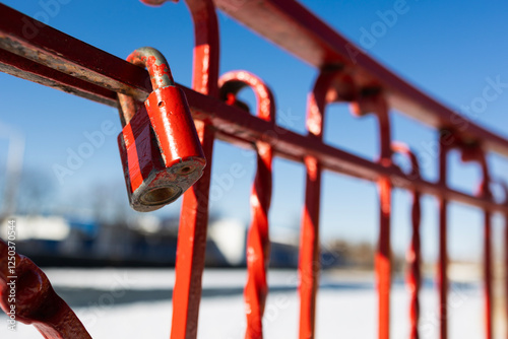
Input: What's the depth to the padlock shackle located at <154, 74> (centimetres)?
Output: 29.5
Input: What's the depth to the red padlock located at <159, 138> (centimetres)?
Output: 27.9
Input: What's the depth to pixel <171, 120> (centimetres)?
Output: 27.7
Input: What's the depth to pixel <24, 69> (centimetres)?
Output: 28.4
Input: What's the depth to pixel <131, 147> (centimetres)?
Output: 29.2
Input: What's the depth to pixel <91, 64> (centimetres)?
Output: 28.9
